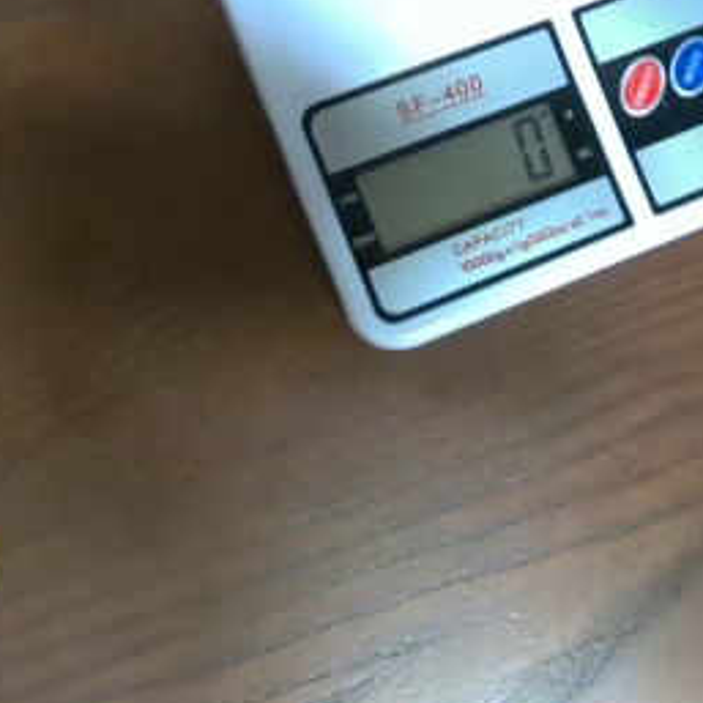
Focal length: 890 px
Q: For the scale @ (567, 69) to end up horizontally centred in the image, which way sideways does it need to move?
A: Left.
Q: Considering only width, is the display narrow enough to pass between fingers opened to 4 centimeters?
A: Yep.
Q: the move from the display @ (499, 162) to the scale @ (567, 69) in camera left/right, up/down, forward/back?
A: 1.8 centimeters to the right, 2.3 centimeters up, 0.4 centimeters forward.
